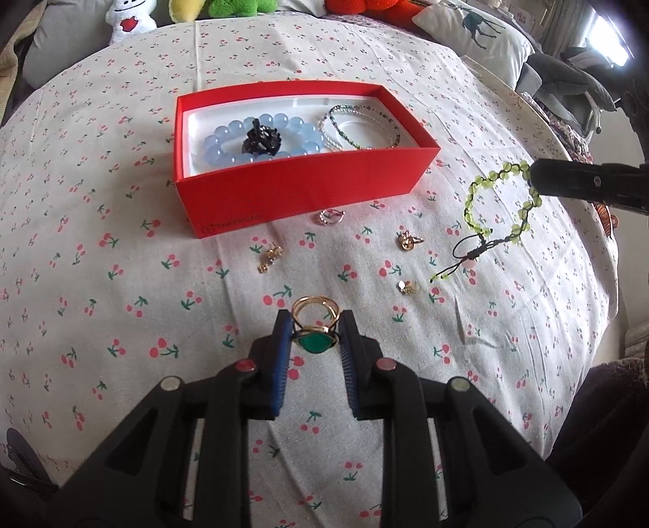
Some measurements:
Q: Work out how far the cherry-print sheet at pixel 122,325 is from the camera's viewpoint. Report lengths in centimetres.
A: 11.3 centimetres
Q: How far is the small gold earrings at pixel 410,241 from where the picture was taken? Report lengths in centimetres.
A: 17.9 centimetres
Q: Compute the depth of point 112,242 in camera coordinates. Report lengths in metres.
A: 0.131 metres
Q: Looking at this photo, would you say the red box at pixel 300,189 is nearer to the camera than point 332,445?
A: No
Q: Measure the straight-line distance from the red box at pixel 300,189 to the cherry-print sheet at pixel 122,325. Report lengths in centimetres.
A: 13.9 centimetres
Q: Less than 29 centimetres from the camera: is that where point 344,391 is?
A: Yes
